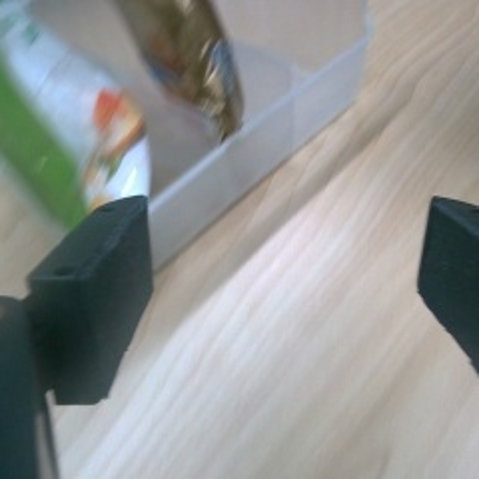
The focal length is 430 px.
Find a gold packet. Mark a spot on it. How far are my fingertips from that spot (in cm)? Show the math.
Where the fingertips would meet: at (278, 220), depth: about 10.8 cm
Gold packet: at (176, 26), depth: about 20.4 cm
Forward = object depth - fingertip depth = 20.4 - 10.8 = 9.6 cm
Right of the fingertips: about -4.4 cm
Down from the fingertips: about -9.6 cm
Distance = sqrt(forward^2 + right^2 + down^2) = sqrt(9.6^2 + (-4.4)^2 + (-9.6)^2) = 14.3 cm
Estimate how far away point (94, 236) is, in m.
0.086
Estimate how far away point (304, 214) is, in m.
0.246
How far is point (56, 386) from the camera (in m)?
0.079
